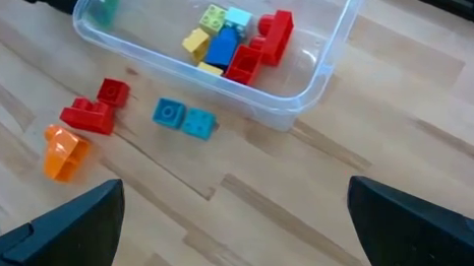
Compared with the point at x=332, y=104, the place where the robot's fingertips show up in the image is lower.
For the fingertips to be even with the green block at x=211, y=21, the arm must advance 37.1 cm.
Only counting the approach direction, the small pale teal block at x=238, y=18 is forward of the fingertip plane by 35.5 cm.
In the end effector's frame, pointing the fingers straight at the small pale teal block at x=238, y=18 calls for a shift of 2.1 cm right and 5.5 cm up.
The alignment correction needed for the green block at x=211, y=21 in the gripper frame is 1.4 cm left and 5.1 cm up.
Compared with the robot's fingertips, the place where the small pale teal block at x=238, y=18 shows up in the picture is higher.
